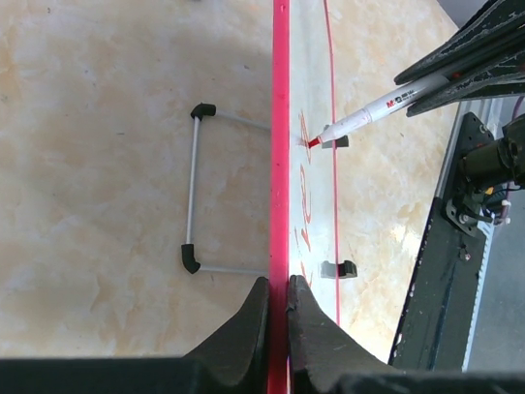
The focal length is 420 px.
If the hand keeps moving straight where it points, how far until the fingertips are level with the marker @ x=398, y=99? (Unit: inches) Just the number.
4.2
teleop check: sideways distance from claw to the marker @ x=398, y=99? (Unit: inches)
right: 2.3
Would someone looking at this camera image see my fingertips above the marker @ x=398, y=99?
no
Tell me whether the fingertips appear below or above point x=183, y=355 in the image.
above
